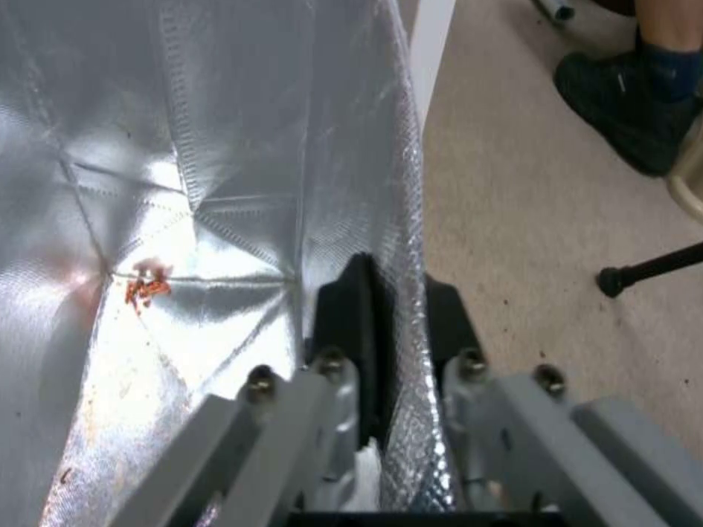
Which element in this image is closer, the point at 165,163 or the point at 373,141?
the point at 373,141

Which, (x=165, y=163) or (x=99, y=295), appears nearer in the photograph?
(x=165, y=163)

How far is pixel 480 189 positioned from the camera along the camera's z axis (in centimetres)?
52.2

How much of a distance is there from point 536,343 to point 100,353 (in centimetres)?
43.9

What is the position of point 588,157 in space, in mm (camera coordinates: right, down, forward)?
(407, -136, 617)

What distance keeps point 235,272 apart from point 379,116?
0.876ft

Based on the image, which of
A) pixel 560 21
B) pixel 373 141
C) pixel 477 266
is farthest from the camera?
pixel 560 21

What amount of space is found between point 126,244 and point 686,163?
0.844 metres

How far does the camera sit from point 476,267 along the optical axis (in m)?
0.446

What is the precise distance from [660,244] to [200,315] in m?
0.633

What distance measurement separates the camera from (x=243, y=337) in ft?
1.132

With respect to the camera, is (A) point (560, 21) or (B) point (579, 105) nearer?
(B) point (579, 105)

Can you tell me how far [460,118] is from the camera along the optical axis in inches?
24.05

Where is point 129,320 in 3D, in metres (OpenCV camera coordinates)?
(-0.209, 0.040, 0.337)

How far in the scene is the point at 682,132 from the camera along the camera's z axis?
2.074ft

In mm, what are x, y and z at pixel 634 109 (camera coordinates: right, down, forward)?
(514, -210, 649)

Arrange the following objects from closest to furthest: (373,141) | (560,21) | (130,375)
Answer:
(373,141) < (130,375) < (560,21)

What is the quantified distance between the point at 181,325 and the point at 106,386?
0.070 metres

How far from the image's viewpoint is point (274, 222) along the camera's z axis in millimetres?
323

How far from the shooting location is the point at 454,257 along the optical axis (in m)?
0.447

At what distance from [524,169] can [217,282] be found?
472 mm

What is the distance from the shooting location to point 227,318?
350 millimetres

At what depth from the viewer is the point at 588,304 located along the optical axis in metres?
0.444
